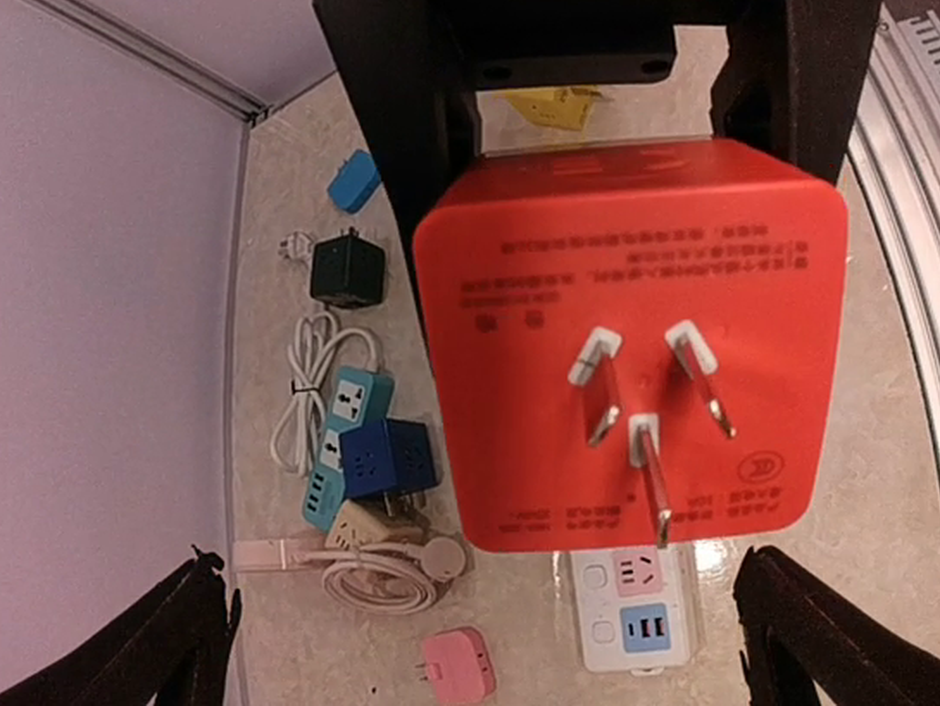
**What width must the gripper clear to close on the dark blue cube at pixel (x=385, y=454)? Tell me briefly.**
Somewhere near 0.075 metres.

